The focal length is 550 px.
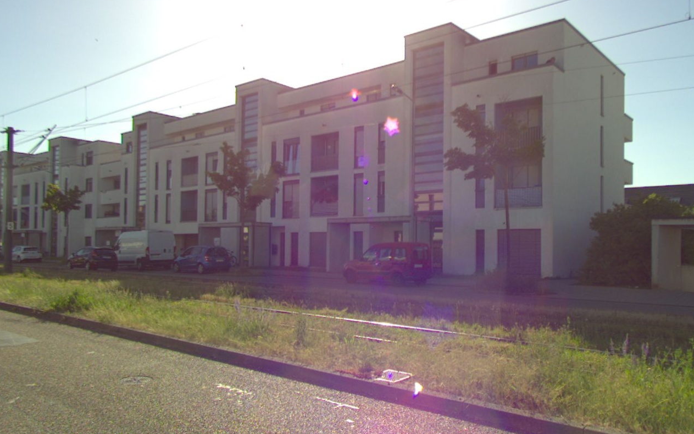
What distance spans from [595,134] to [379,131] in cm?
1215

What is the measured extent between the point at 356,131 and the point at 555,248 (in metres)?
14.0

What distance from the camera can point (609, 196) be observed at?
3168 cm

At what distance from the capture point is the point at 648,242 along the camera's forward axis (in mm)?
21021

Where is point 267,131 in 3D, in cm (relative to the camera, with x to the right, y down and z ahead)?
(-556, -588, 3916)

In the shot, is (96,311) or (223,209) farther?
(223,209)

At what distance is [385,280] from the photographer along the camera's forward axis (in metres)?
22.0

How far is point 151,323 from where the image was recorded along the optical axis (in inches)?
346

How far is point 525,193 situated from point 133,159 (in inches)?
1509

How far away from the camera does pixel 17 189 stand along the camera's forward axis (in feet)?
226

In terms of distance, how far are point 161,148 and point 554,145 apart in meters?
34.6

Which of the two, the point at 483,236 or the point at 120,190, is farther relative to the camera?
the point at 120,190

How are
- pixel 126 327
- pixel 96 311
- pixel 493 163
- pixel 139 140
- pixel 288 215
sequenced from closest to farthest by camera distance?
pixel 126 327
pixel 96 311
pixel 493 163
pixel 288 215
pixel 139 140

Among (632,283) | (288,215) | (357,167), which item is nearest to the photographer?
(632,283)

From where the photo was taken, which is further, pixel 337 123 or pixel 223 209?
pixel 223 209

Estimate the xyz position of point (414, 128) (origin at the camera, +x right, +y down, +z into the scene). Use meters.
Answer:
(3.24, -4.15, 26.42)

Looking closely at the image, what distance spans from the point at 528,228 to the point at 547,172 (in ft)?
8.82

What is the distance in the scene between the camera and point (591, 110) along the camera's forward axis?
97.2 feet

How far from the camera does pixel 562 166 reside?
26222 mm

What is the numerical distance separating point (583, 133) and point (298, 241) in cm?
1852

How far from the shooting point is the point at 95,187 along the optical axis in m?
59.8

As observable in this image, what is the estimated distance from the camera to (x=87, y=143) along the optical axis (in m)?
64.4

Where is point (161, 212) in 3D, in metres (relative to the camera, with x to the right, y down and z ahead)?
(-15.96, -0.36, 48.13)
